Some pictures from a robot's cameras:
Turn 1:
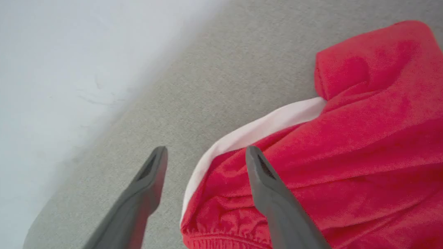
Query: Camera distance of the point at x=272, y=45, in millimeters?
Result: ~251 mm
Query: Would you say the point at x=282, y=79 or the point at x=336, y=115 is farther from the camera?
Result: the point at x=282, y=79
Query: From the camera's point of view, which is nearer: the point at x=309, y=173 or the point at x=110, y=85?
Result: the point at x=309, y=173
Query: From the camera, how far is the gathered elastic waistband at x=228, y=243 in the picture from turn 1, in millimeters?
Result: ~160 mm
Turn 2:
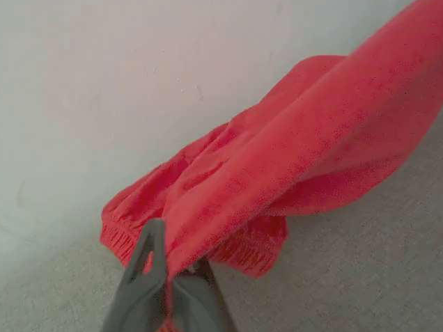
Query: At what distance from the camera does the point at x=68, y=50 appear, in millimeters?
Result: ~306 mm
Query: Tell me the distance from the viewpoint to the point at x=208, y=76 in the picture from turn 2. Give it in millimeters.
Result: ~400 mm
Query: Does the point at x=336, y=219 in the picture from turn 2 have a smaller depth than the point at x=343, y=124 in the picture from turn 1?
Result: nope
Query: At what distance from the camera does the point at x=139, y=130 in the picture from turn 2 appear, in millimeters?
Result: ~383 mm
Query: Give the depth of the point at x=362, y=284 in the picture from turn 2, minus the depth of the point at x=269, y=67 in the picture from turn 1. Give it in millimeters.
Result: -62 mm
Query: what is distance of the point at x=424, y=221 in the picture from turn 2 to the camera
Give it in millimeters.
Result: ~204 mm
